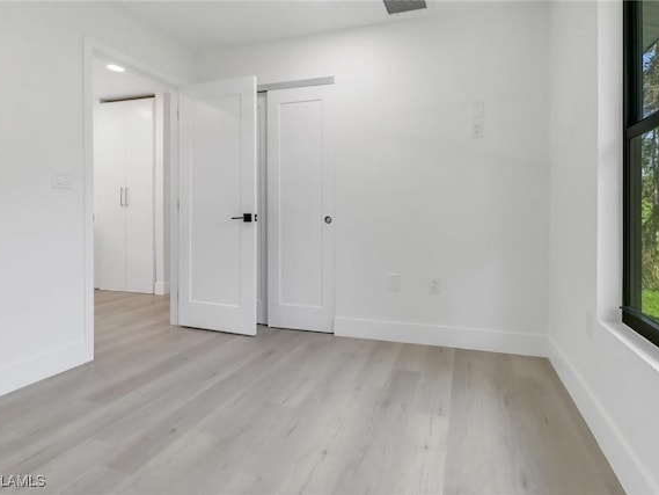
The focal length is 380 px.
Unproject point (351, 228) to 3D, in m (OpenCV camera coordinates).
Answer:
(0.18, -0.15, 2.98)

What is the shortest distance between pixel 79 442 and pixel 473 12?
339 centimetres

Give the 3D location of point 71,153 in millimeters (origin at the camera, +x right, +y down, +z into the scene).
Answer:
(-1602, -583, 2361)

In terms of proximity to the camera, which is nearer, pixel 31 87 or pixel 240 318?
pixel 31 87

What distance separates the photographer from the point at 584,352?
5.79ft

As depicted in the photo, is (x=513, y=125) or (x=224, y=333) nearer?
(x=513, y=125)

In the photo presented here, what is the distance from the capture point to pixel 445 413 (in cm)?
178

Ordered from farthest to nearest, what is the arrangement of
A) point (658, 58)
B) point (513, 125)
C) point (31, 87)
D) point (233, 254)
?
point (233, 254)
point (513, 125)
point (31, 87)
point (658, 58)

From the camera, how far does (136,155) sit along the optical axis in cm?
483

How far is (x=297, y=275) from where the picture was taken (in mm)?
3173

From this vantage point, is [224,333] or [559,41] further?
[224,333]

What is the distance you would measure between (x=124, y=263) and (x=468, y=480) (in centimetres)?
485

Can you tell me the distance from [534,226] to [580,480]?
168 cm

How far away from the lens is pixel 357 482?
1.30 meters

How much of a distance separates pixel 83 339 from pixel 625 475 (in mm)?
2857

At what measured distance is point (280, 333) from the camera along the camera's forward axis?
3.11 metres

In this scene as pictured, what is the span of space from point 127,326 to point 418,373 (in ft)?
8.28

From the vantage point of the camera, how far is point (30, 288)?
2.15 metres

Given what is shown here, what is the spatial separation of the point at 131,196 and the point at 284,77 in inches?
114

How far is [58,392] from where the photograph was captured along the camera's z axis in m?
2.03

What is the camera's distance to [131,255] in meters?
4.90

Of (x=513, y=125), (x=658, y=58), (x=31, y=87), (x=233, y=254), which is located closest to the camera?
(x=658, y=58)

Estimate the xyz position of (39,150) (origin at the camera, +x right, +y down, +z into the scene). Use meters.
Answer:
(-1.66, -0.56, 2.18)
